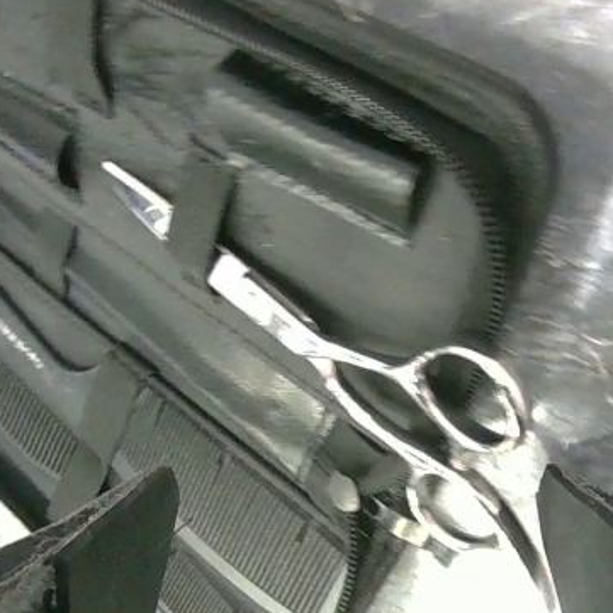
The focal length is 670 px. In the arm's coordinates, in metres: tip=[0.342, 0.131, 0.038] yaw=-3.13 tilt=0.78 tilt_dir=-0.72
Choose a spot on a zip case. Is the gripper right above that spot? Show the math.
Zip case: pixel (376, 172)
Where the gripper would land: (406, 450)
Gap right in the picture ≈ -0.003 m
Gap up in the picture ≈ 0.066 m
Picture right, in the arm's axes = (cos(yaw), sin(yaw)) = (cos(-3.13), sin(-3.13)) = (-1.000, -0.012)
Picture up, in the arm's axes = (-sin(yaw), cos(yaw)) = (0.012, -1.000)
Move = gap right * picture right + gap up * picture up = -0.003 * (-1.000, -0.012) + 0.066 * (0.012, -1.000) = (0.004, -0.066) m
Goal = tip + move = (0.342, 0.131) + (0.004, -0.066) = (0.346, 0.065) m
Length of the move = sqrt(0.004^2 + (-0.066)^2) = 0.066 m
Lined up (within 0.02 m)? 0.066 >= 0.02, so no
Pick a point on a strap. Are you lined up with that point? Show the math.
Strap: pixel (206, 185)
Where the gripper would land: (406, 450)
Gap right in the picture ≈ -0.058 m
Gap up in the picture ≈ 0.061 m
Picture right, in the arm's axes = (cos(yaw), sin(yaw)) = (cos(-3.13), sin(-3.13)) = (-1.000, -0.012)
Picture up, in the arm's axes = (-sin(yaw), cos(yaw)) = (0.012, -1.000)
Move = gap right * picture right + gap up * picture up = -0.058 * (-1.000, -0.012) + 0.061 * (0.012, -1.000) = (0.059, -0.060) m
Goal = tip + move = (0.342, 0.131) + (0.059, -0.060) = (0.401, 0.071) m
Length of the move = sqrt(0.059^2 + (-0.060)^2) = 0.084 m
Lined up (within 0.02 m)? 0.084 >= 0.02, so no
